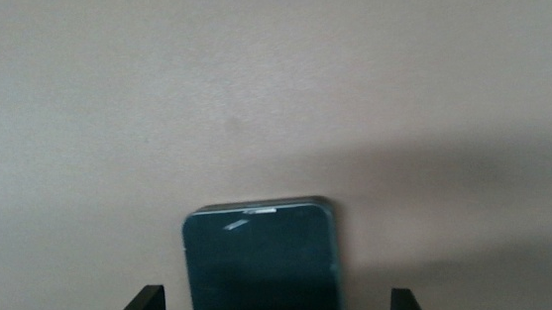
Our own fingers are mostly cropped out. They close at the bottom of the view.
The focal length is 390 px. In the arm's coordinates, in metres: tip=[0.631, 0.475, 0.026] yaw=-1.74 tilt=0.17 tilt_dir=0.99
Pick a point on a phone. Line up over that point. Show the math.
Phone: pixel (266, 288)
Spot straight below the gripper: (288, 283)
Offset right in the picture ≈ -0.011 m
Offset up in the picture ≈ -0.003 m
Picture right, in the arm's axes = (cos(yaw), sin(yaw)) = (cos(-1.74), sin(-1.74)) = (-0.168, -0.986)
Picture up, in the arm's axes = (-sin(yaw), cos(yaw)) = (0.986, -0.168)
Move = offset right × picture right + offset up × picture up = -0.011 × (-0.168, -0.986) + (-0.003) × (0.986, -0.168) = (-0.001, 0.011) m
Target = tip + move = (0.631, 0.475) + (-0.001, 0.011) = (0.630, 0.486) m
Length of the move = √((-0.001)² + 0.011²) = 0.011 m
Lined up before moving (within 0.02 m)? 0.011 < 0.02, so yes
